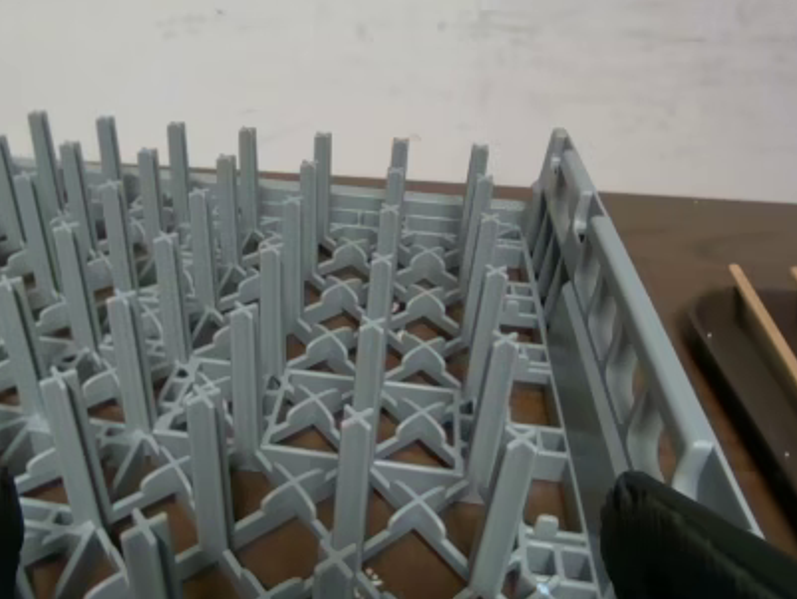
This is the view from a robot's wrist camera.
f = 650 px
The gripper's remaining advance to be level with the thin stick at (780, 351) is 24.2 centimeters.
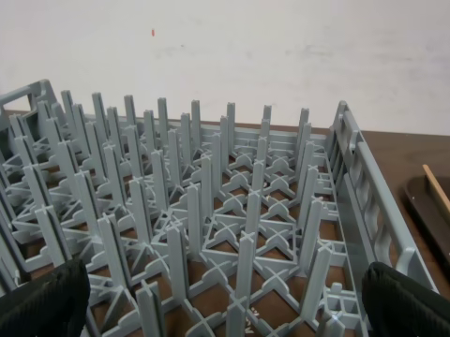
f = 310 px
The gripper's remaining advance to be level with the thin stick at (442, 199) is 25.2 centimeters.
